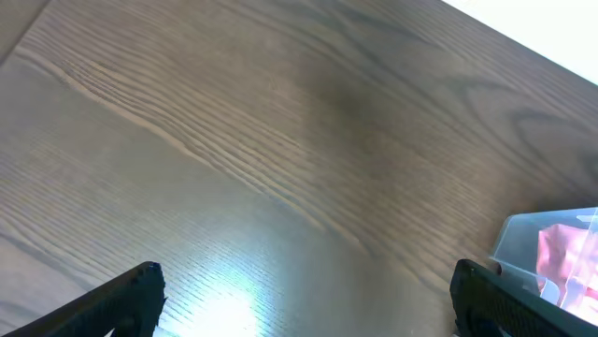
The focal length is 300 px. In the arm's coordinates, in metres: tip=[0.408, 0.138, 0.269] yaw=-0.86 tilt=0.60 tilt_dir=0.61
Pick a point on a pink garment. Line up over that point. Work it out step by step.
Pink garment: pixel (567, 243)
Spot straight below the gripper: (282, 228)
Offset right in the picture ≈ 0.302 m
Offset up in the picture ≈ -0.012 m
Picture right, in the arm's axes = (cos(yaw), sin(yaw)) = (cos(-0.86), sin(-0.86)) = (0.652, -0.758)
Picture up, in the arm's axes = (-sin(yaw), cos(yaw)) = (0.758, 0.652)
Move = offset right × picture right + offset up × picture up = 0.302 × (0.652, -0.758) + (-0.012) × (0.758, 0.652) = (0.188, -0.237) m
Target = tip + move = (0.408, 0.138) + (0.188, -0.237) = (0.596, -0.099) m
Distance to move = √(0.188² + (-0.237)²) = 0.303 m
Lined up before moving (within 0.02 m)? 0.303 ≥ 0.02, so no
